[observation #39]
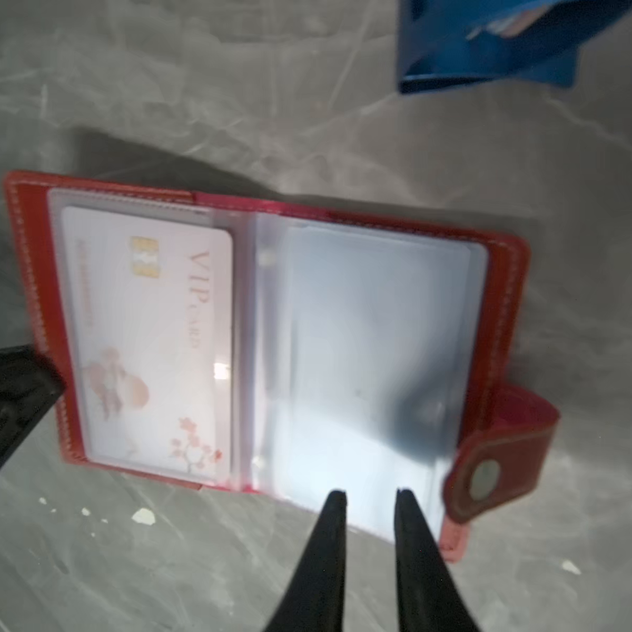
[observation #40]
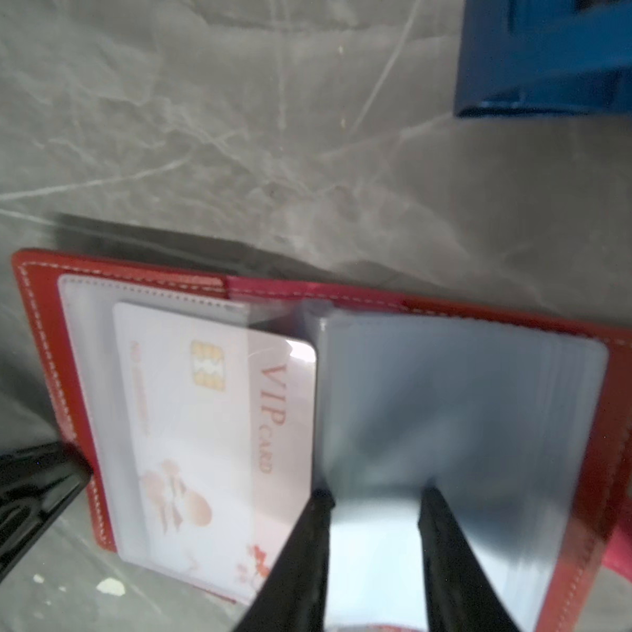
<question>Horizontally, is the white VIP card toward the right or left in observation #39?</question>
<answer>left</answer>
